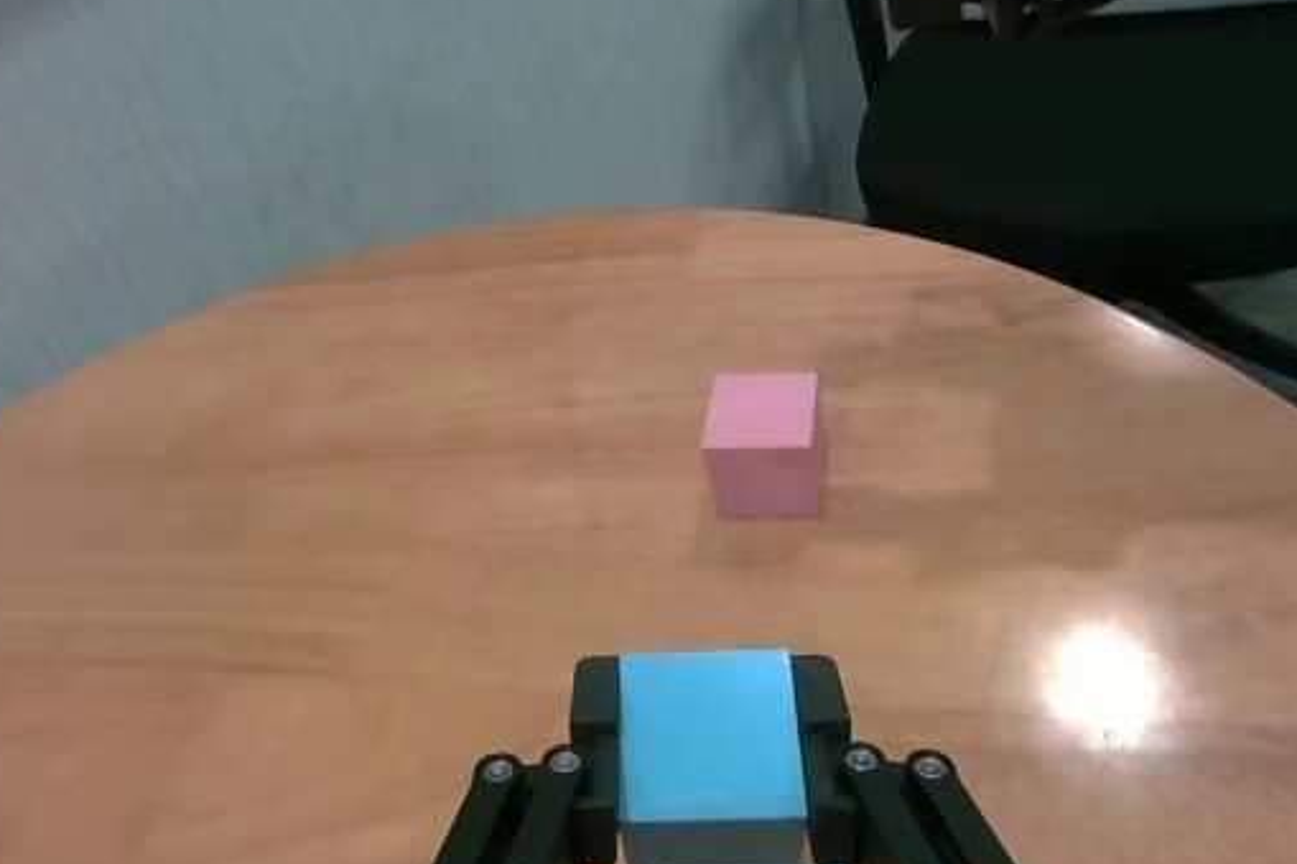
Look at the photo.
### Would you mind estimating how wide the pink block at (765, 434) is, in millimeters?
33 mm

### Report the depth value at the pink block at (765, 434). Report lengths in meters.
I'd say 0.274 m.

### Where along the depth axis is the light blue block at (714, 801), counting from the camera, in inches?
5.8 in, roughly.

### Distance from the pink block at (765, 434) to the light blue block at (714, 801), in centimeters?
13.9 cm

